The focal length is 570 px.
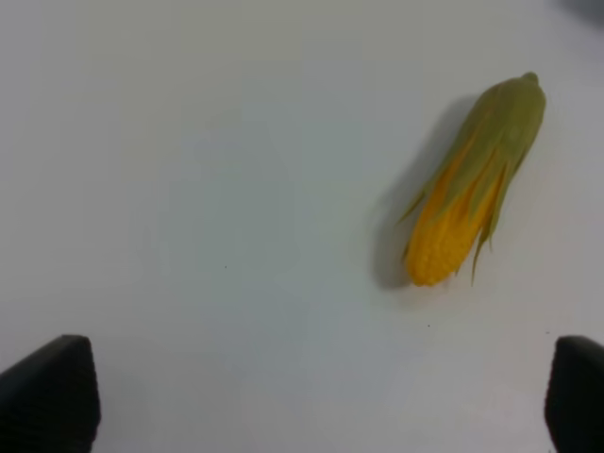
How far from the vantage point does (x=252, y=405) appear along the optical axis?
1.201 feet

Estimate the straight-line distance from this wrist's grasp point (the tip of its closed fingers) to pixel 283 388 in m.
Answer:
0.26

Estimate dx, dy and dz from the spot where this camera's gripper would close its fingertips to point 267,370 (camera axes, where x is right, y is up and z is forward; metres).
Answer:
(-0.030, -0.063, 0.255)

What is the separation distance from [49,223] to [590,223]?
40.7 centimetres

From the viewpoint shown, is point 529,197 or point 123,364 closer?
point 123,364

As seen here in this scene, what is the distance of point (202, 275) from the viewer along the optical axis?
1.338ft

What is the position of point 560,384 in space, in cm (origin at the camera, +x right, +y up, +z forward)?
(5.2, -3.2, 12.0)

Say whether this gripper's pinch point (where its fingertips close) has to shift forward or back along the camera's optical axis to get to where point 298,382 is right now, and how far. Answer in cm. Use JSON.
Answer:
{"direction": "forward", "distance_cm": 25.2}

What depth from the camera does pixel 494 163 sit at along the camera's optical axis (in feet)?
1.32

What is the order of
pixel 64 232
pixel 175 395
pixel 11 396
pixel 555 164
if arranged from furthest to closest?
pixel 555 164
pixel 64 232
pixel 175 395
pixel 11 396

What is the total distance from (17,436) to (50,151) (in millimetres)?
390

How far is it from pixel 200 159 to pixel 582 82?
0.33 meters

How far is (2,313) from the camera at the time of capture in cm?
38.4

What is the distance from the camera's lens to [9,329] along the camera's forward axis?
1.244 ft

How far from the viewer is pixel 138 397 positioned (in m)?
0.36

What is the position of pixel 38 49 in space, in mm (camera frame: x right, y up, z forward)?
(-222, 148, 476)

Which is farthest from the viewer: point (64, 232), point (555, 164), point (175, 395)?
point (555, 164)

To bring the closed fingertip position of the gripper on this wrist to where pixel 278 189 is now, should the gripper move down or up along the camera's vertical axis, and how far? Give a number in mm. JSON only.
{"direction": "up", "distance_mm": 61}

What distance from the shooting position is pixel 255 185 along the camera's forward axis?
44.2 centimetres

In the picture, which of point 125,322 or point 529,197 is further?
point 529,197

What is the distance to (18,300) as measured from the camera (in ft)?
1.28

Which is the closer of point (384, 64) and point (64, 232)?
point (64, 232)

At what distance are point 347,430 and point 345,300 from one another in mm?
88

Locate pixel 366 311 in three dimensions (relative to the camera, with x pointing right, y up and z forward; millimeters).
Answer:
(42, -58, 404)

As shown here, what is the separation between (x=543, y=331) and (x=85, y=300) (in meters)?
0.32

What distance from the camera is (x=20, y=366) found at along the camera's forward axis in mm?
101

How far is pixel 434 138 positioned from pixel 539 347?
179 millimetres
